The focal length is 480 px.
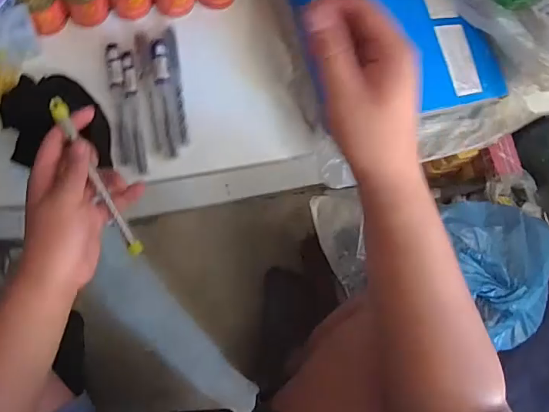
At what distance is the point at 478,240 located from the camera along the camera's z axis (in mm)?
682

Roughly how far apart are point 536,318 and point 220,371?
56.0cm

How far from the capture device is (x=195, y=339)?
2.775 feet

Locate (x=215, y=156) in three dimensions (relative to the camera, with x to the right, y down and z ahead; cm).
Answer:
(-7.0, -5.8, 55.8)

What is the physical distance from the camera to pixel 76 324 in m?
0.801

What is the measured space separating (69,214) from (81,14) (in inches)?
12.07

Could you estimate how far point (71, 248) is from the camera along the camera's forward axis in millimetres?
364

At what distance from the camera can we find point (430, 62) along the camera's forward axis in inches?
22.25

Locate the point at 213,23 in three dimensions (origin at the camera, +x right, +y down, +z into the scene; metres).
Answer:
(-0.077, -0.239, 0.587)

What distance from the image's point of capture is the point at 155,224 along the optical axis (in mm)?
894

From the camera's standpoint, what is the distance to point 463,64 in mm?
579

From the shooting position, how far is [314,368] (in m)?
0.472

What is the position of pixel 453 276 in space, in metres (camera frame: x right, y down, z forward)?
(0.137, 0.055, 0.343)

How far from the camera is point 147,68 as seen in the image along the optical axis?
0.547 m
